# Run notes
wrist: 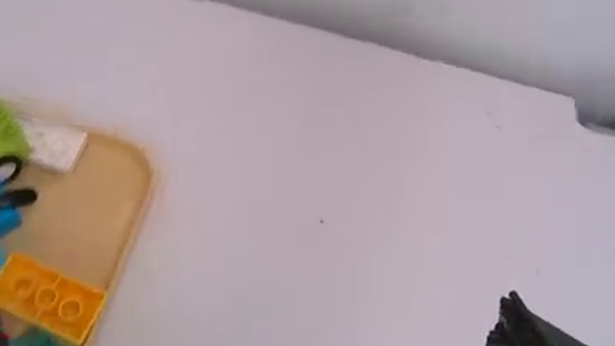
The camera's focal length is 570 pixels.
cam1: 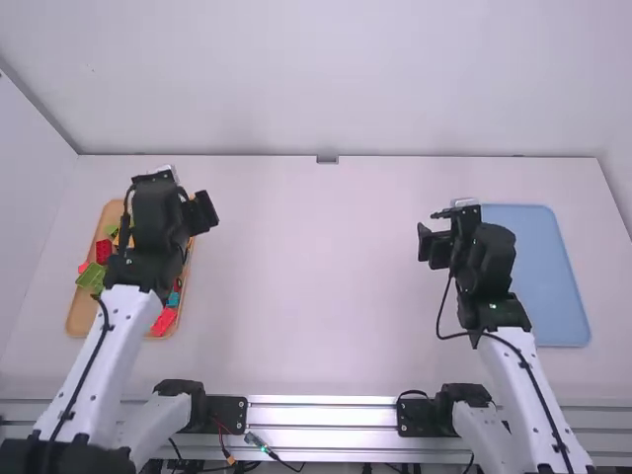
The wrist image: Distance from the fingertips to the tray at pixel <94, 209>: 11.9 inches.
